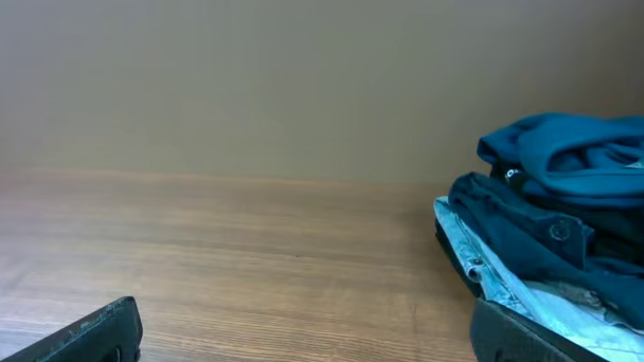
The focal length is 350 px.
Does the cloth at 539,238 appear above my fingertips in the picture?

Yes.

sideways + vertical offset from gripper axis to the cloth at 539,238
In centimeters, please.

The gripper should go 19.5 centimeters right and 9.1 centimeters down.

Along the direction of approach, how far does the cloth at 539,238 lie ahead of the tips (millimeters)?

Something like 181 millimeters.

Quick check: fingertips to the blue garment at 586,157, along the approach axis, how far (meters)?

The blue garment at 586,157: 0.235 meters.

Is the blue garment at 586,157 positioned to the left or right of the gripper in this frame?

That's right.

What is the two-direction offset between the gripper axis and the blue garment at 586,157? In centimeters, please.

Move 25.6 centimeters right and 3.4 centimeters down.

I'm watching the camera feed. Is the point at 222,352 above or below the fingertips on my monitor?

In the image, the point at 222,352 is below the fingertips.

